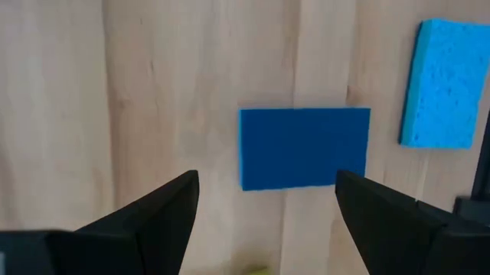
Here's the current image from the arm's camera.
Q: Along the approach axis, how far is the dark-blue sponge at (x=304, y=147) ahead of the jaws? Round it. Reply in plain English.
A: Approx. 9cm.
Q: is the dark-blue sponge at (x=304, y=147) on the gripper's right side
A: yes
